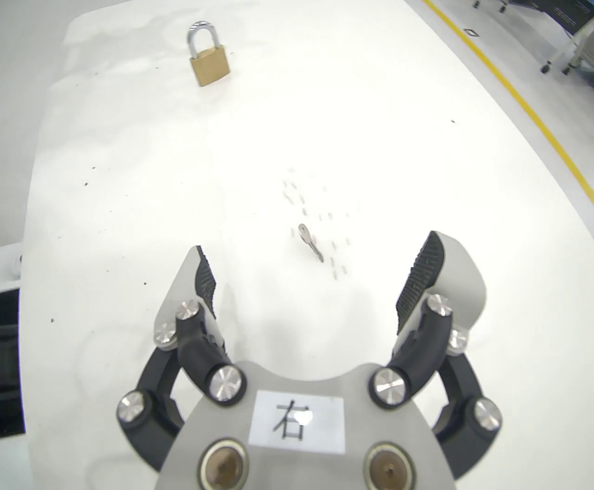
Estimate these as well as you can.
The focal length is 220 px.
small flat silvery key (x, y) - (x=309, y=241)
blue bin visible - No.
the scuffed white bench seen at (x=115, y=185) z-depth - 22 cm.
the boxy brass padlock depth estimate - 25 cm.
